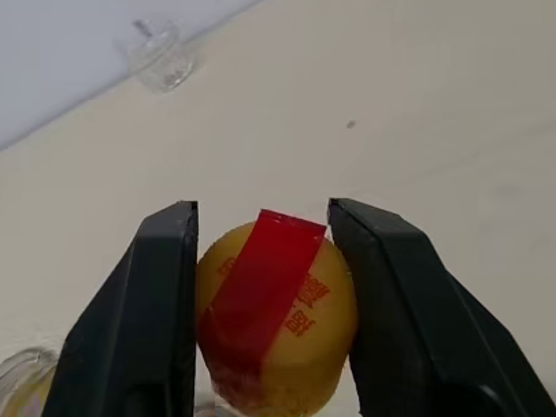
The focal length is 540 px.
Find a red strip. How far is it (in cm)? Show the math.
Pixel: (240, 323)
Opposite edges: (221, 367), (291, 217)
Span in pixels = √((291 - 221)² + (367 - 217)²) = 166 px
Real span ≈ 2.5 cm
Distance = focal length · real span / span in pixels = 540 · 2.5 / 166 = 8.1 cm
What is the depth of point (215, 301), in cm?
7.9
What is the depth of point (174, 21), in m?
0.641
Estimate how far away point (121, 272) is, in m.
0.074
